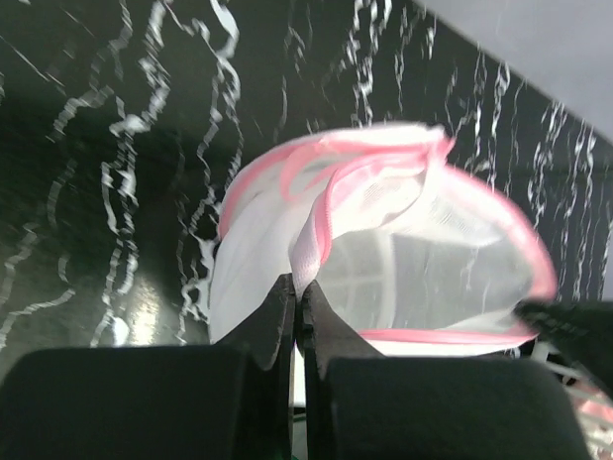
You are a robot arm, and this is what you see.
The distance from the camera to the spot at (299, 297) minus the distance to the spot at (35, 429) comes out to 9.2 cm.
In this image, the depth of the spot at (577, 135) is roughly 58.2 cm.
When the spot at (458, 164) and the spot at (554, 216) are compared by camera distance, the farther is the spot at (554, 216).
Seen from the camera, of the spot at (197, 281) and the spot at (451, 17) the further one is the spot at (451, 17).
